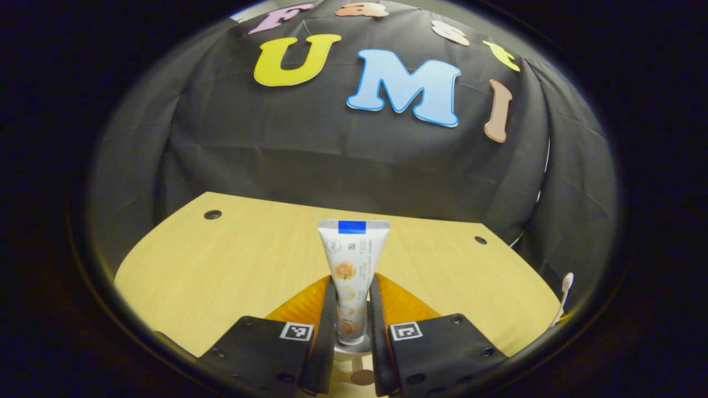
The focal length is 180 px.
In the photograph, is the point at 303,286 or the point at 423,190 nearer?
the point at 303,286

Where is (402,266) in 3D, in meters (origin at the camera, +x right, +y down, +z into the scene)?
(0.113, 0.160, 0.377)

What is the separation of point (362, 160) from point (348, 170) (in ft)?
0.19

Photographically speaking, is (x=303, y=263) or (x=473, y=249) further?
(x=473, y=249)

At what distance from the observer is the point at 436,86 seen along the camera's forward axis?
1.347 ft

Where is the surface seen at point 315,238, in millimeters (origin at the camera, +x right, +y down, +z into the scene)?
(-95, 93, 423)

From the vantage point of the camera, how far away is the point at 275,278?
0.27 m

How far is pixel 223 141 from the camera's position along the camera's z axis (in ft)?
1.54

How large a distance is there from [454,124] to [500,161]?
27.9 cm

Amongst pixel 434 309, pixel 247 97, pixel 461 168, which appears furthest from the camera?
pixel 461 168

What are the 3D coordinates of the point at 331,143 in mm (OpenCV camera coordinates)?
(-70, -213, 508)

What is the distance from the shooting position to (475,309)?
24.3 centimetres

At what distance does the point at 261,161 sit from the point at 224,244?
1.104 ft

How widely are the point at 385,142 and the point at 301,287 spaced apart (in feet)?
1.61

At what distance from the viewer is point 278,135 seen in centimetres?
48.4

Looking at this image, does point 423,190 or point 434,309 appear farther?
point 423,190

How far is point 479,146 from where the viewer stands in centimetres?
51.8

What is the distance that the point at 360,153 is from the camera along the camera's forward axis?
0.53 meters

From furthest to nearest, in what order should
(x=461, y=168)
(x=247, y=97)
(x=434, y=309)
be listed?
(x=461, y=168), (x=247, y=97), (x=434, y=309)

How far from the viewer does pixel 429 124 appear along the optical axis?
19.06 inches

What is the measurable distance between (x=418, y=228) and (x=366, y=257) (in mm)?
520

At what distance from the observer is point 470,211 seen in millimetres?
629

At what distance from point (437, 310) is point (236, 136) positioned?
30.71 inches
